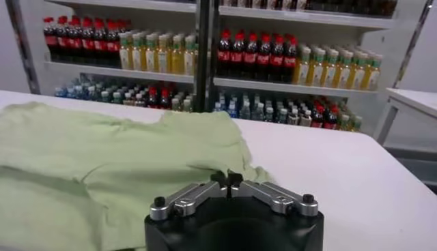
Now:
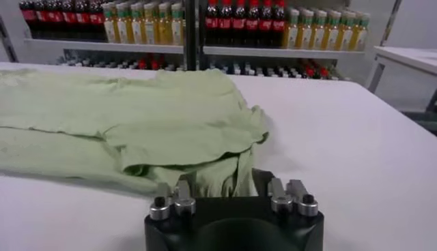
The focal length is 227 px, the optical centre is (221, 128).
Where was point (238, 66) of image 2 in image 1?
[247, 98]
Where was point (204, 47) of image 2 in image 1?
[215, 78]
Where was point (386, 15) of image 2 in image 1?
[400, 57]
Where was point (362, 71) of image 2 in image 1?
[375, 111]
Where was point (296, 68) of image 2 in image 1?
[306, 103]
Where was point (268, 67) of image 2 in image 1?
[277, 101]
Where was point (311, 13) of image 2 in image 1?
[323, 51]
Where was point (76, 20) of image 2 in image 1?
[94, 47]
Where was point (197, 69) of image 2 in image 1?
[206, 102]
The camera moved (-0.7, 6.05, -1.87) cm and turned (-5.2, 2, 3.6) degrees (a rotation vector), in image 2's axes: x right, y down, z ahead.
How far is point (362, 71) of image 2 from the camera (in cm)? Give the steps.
In image 1: (375, 111)
Lens distortion: small
Without the rotation = (375, 111) rotated by (5.2, -2, -3.6) degrees = (364, 81)
Disparity in y = 81 - 71 = 10 px
Pixels from centre = 81 - 128 = -47 px
Depth = (focal length * move down - pixels from centre * move ahead) / disparity = (227 * 6.05 - (-47) * (-1.87)) / 10 = (1373.35 - 87.89) / 10 = 1285.46 / 10 = 128.5 cm
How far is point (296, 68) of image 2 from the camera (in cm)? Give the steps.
In image 1: (306, 103)
Lens distortion: small
Without the rotation = (306, 103) rotated by (5.2, -2, -3.6) degrees = (296, 77)
Disparity in y = 77 - 68 = 9 px, too small to triangulate
Depth ≈ 144.7 cm
